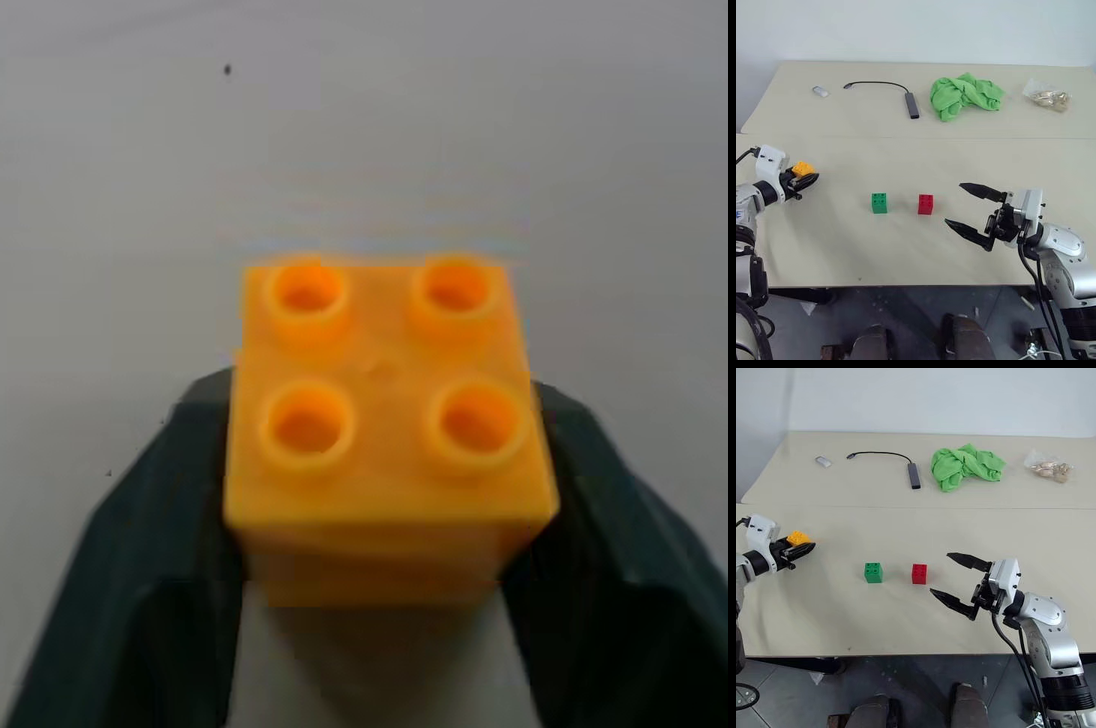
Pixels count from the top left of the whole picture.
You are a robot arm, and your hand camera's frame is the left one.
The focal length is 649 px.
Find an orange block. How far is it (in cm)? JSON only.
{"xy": [383, 427], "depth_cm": 6.8}
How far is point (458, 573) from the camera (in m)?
0.076
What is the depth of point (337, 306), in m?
0.073
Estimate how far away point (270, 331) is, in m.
0.075
